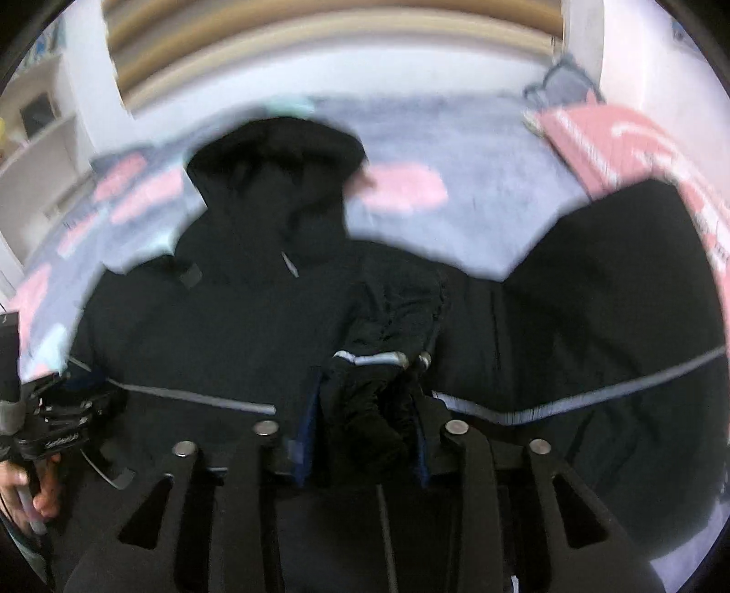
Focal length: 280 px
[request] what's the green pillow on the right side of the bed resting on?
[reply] the pillow is pink, and it's on the bedding
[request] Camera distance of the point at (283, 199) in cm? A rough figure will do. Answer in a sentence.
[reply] Its depth is about 33cm.
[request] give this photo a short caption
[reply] dark jacket spread on a bed
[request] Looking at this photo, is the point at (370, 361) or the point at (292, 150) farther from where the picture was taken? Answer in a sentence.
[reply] The point at (292, 150) sits farther back.
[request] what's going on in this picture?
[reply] black gripper jaws are at a dark garment with light grey stripes, which is laid out on a bed with grey-blue and pink patterned bedding, while a hand holds a black device at the left edge.
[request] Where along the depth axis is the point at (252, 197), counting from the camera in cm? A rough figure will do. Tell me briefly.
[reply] 33cm.
